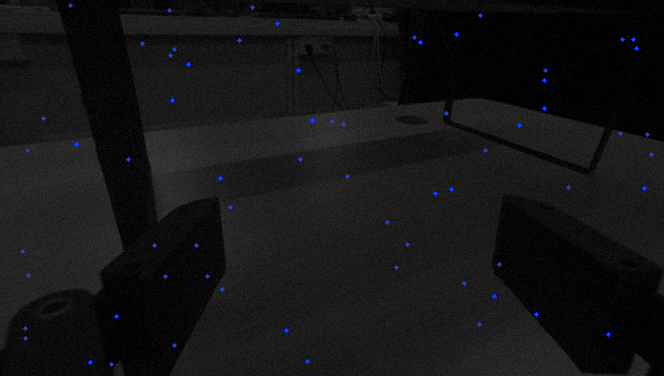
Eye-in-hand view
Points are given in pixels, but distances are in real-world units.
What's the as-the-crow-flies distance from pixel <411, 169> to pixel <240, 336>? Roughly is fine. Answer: 189 mm.
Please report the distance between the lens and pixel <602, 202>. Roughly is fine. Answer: 235 mm.
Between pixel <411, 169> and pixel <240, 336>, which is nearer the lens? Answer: Pixel <240, 336>.
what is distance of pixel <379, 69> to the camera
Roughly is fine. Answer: 1566 mm.
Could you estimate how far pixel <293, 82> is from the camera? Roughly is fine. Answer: 1388 mm.
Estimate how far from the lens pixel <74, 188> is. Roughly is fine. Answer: 229 mm.
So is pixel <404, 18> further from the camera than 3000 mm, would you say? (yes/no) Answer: No.
